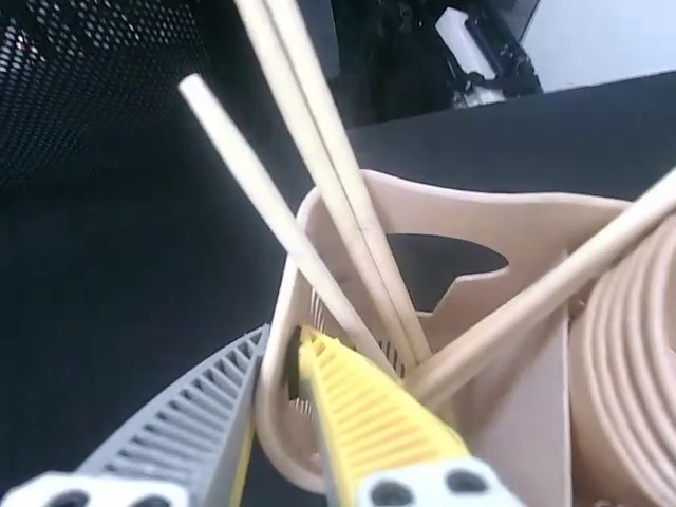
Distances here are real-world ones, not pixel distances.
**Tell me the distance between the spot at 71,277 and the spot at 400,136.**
8.3 inches

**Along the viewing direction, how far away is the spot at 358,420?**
3.6 inches

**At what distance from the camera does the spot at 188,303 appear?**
10.6 inches

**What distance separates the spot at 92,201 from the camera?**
11.6 inches

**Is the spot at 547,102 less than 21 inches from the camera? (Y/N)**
Y

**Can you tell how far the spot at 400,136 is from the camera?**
11.7 inches

